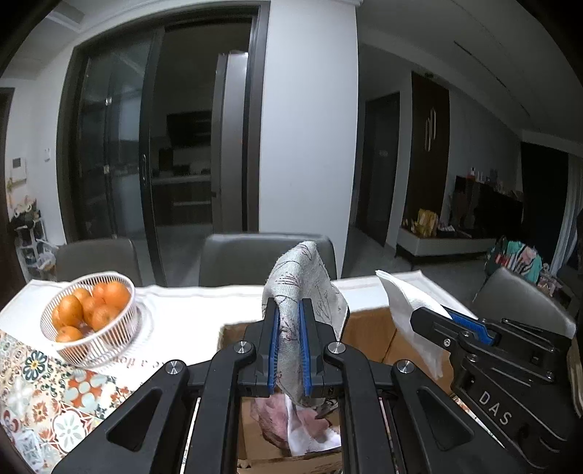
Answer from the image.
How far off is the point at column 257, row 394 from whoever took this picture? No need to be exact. 6 cm
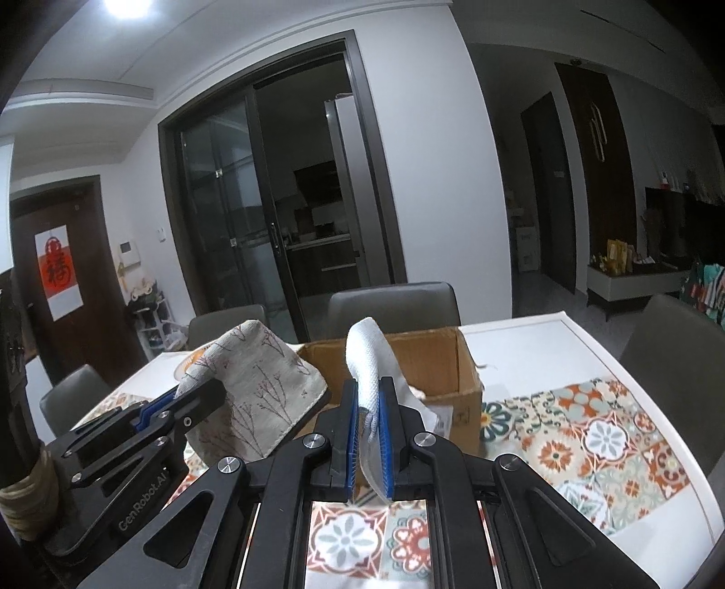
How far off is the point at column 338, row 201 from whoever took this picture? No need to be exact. 344 cm
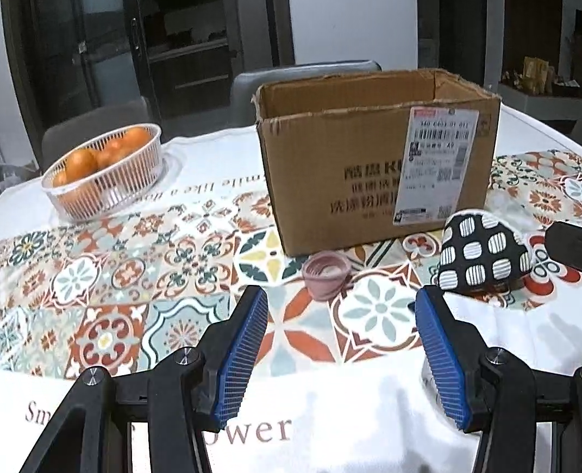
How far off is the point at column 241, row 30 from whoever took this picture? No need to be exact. 141 cm
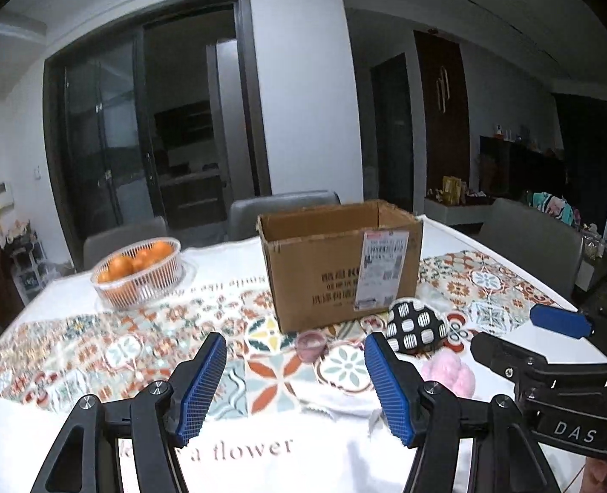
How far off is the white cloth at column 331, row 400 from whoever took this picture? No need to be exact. 26 cm
